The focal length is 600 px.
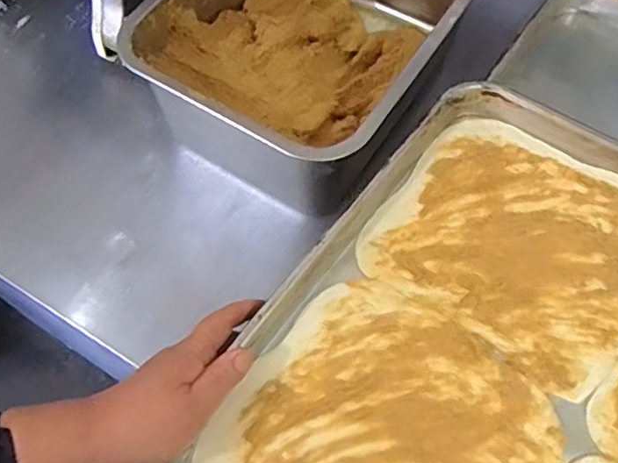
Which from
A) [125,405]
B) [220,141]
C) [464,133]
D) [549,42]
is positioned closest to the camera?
[125,405]

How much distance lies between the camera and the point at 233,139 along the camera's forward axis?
66.1cm

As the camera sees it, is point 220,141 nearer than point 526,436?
No

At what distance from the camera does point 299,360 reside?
1.388ft

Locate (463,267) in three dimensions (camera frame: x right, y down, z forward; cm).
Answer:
(11.1, 2.6, 45.6)

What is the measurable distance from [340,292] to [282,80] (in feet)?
0.897

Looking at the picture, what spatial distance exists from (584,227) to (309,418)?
251 mm

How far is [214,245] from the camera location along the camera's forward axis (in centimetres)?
61.9

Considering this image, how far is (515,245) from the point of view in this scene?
1.533ft

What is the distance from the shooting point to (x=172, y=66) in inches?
23.72

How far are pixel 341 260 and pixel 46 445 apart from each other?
0.239 m

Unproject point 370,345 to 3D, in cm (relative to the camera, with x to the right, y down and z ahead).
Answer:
(4.1, 7.9, 42.9)

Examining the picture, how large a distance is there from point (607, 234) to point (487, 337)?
0.416 feet

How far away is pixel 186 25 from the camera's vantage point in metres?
0.610

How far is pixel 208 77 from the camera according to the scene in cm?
61.9

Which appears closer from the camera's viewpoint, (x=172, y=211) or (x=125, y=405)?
(x=125, y=405)

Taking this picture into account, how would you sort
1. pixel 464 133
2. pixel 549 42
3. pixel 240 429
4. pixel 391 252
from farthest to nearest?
pixel 549 42 → pixel 464 133 → pixel 391 252 → pixel 240 429

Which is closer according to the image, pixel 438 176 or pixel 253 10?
pixel 438 176

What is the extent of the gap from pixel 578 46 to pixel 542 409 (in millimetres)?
357

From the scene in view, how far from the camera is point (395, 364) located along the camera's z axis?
1.395 ft

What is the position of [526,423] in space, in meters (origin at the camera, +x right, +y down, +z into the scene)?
(0.139, 0.124, 0.412)

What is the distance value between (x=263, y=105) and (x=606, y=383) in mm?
374

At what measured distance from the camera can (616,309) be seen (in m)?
0.445
